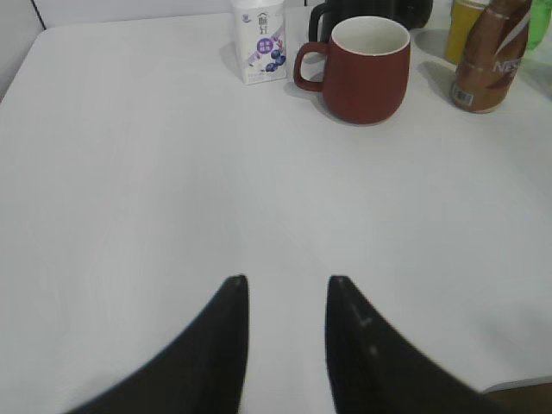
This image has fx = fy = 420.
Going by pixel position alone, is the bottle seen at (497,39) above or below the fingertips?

Above.

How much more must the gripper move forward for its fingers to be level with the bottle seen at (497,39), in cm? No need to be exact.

34 cm.

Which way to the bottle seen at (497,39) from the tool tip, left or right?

Right.

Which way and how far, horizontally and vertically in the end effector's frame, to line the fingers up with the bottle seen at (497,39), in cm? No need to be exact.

21 cm right and 7 cm up.

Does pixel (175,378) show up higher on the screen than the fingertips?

No.

